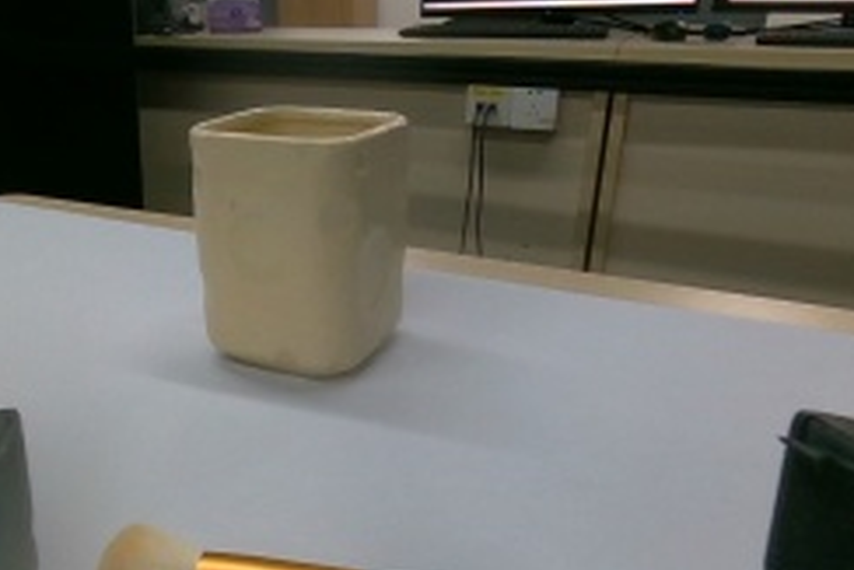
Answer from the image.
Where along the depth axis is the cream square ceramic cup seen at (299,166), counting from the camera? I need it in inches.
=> Approximately 11.9 inches
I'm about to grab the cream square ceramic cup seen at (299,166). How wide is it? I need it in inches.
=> Approximately 3.7 inches
